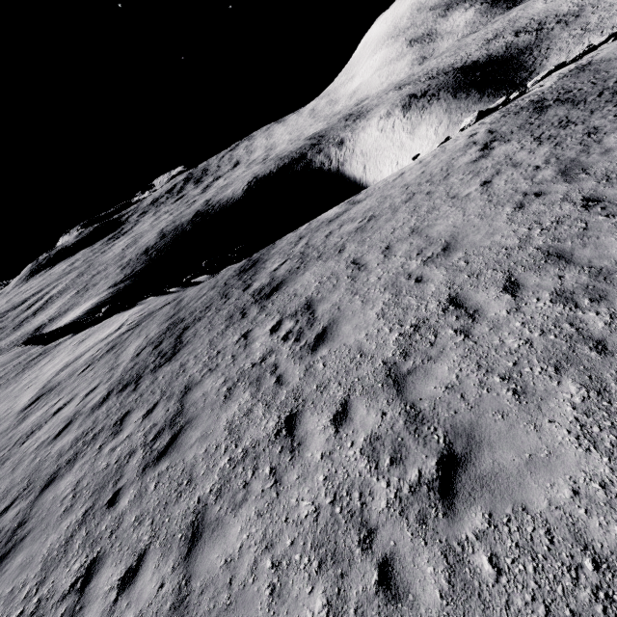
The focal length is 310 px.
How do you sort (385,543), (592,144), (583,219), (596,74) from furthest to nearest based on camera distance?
(596,74), (592,144), (583,219), (385,543)

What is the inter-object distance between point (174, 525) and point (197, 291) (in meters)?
11.6

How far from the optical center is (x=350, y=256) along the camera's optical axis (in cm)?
1038

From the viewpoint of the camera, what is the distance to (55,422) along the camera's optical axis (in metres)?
10.7

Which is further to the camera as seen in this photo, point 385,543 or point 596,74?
point 596,74

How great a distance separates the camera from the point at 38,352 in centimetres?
2208

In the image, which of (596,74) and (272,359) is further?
(596,74)

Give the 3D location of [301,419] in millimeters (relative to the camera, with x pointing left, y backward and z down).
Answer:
(135, -5762, 2080)

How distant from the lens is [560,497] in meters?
3.29

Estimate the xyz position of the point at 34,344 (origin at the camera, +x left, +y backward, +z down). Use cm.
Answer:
(2438, -2742, 321)

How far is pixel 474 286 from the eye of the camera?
6.46 m

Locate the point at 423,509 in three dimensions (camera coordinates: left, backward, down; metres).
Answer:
(-1.41, -3.77, 2.45)

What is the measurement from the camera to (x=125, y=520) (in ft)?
18.9

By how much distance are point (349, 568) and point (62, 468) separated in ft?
27.7

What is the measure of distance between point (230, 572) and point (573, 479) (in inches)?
173

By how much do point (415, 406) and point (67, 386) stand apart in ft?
47.9

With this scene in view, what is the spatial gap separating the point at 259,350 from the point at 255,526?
436cm

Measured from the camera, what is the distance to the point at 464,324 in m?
5.79

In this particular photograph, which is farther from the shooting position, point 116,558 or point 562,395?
point 116,558

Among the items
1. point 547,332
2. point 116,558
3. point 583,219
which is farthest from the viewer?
point 583,219

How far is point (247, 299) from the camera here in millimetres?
11578

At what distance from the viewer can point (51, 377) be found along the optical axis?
49.6 ft

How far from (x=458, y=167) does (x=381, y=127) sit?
79354 mm
